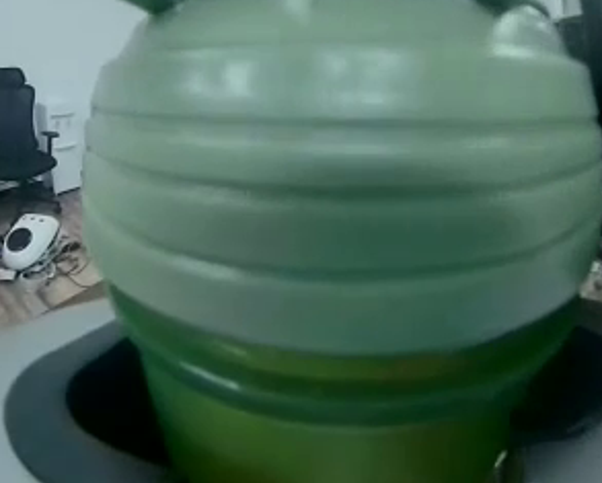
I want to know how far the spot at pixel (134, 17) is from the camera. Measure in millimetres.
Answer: About 2661 mm.
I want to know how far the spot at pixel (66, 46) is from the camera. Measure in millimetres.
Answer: About 2242 mm.
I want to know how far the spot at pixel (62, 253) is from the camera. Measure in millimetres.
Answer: About 1931 mm.
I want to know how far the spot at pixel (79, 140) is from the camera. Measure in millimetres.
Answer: About 2625 mm.
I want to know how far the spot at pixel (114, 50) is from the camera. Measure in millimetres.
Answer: About 2682 mm.
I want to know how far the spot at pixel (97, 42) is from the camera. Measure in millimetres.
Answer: About 2480 mm.
